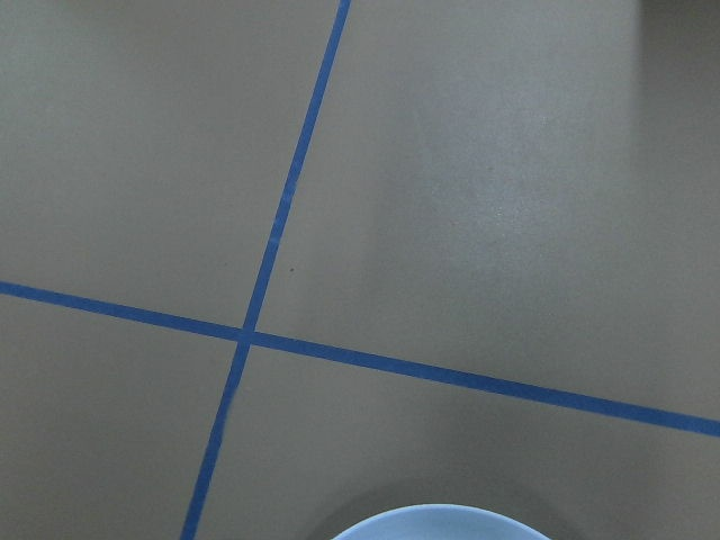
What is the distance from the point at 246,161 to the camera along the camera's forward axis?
437 millimetres

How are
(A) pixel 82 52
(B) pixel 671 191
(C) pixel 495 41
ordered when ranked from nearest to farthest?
(B) pixel 671 191
(C) pixel 495 41
(A) pixel 82 52

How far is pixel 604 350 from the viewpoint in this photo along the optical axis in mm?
354

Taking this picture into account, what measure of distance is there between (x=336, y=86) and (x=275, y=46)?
76 millimetres

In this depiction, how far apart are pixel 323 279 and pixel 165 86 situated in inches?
9.56

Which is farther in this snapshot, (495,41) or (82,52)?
(82,52)

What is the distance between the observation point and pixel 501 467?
1.110 ft

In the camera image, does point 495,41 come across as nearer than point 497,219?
No

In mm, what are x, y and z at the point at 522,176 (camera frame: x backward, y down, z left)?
(-403, -71, -125)

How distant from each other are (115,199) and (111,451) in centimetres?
20.4

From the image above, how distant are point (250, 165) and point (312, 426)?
0.22 metres

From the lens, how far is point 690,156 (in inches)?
15.41

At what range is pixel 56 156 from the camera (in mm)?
463

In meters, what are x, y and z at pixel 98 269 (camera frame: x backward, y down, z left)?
(-0.421, 0.001, 0.213)

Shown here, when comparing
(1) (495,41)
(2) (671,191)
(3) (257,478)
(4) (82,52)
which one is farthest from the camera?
(4) (82,52)

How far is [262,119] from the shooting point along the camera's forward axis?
17.66 inches

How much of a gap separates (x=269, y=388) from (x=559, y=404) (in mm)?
200

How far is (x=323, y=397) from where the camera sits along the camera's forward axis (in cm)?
36.7

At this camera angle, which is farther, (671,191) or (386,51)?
(386,51)

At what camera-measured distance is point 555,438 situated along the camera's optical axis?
340 millimetres

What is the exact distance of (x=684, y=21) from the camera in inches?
16.92

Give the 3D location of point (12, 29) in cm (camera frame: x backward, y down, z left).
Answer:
(-52.2, -24.1, 35.2)

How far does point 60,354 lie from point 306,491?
0.718 feet
